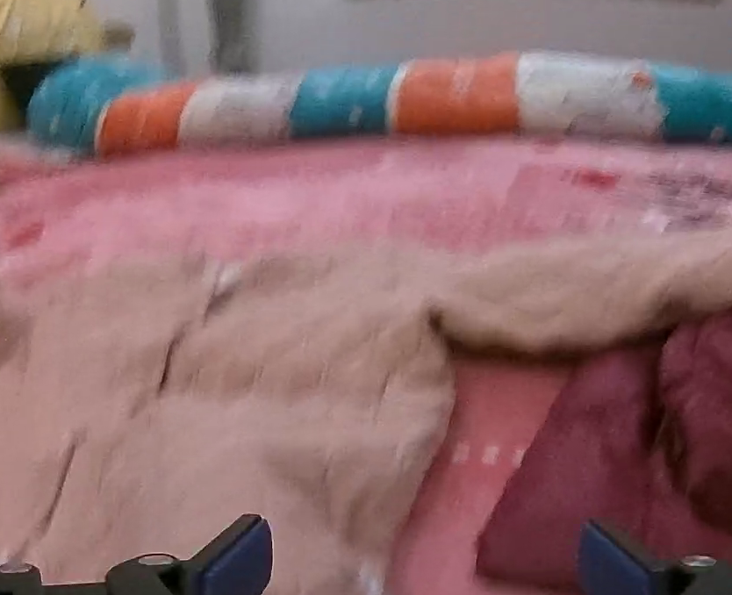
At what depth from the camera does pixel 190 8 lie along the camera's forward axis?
7.929ft

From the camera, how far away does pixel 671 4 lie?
206.5 cm

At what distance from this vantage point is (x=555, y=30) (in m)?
2.232

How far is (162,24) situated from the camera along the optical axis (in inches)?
96.85

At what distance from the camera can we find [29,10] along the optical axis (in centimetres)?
158.8

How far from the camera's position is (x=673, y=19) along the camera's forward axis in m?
2.083

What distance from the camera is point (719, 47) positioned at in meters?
2.064

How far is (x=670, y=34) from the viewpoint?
6.910 feet

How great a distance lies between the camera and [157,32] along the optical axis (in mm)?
2469
